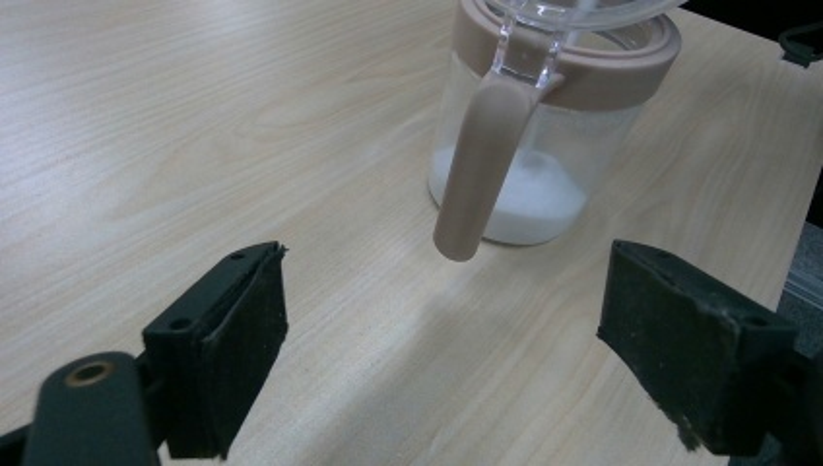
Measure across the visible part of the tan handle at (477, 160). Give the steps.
Actual span ≈ 1.7 cm
Edges: (454, 150), (505, 174)
Span in the image = √((505 − 454)² + (174 − 150)²) = 56 px
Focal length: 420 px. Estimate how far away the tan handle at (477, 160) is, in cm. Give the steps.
Depth = focal length × actual span / span in the image = 420 × 1.7 / 56 = 12.8 cm
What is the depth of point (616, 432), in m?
0.148
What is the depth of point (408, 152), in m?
0.235
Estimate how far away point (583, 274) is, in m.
0.193
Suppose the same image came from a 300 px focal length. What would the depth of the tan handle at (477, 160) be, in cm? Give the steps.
Depth = focal length × actual span / span in the image = 300 × 1.7 / 56 = 9.1 cm
